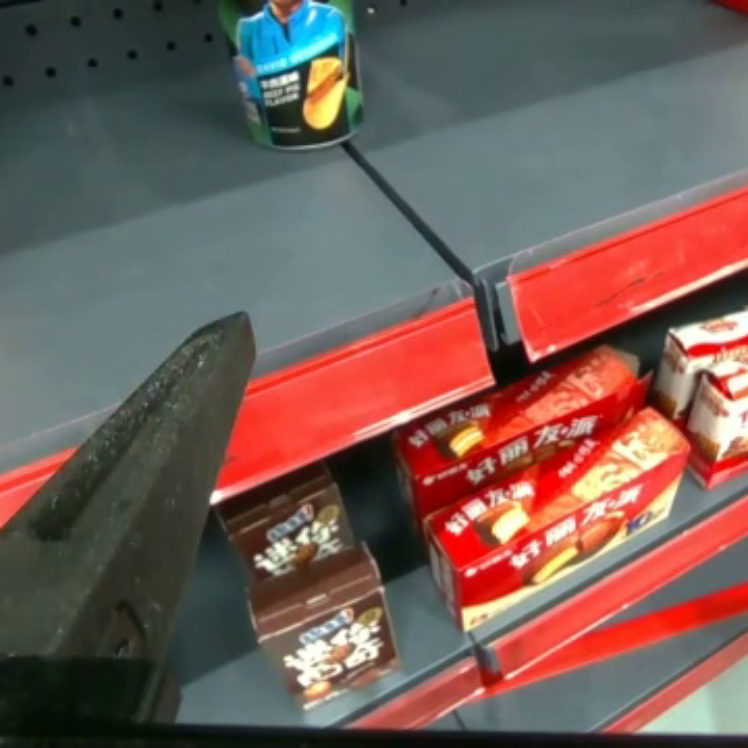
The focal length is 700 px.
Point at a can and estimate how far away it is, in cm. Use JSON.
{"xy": [294, 40], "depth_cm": 34.1}
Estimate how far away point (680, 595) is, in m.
1.045
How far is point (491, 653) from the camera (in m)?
0.609
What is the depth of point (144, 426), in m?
0.095
